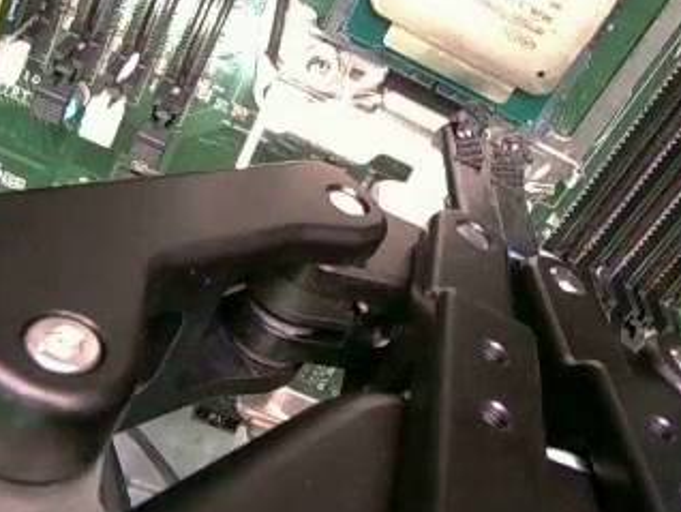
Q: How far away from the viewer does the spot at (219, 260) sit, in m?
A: Around 0.097 metres.
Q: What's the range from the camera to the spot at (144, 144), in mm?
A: Somewhere near 170 millimetres.
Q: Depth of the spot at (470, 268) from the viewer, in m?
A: The camera is 0.116 metres from the spot at (470, 268).
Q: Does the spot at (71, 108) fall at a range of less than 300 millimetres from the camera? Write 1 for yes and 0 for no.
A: 1
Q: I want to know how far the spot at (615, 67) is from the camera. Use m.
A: Its depth is about 0.172 metres.
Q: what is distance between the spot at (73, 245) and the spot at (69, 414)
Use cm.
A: Approximately 2.1 centimetres.
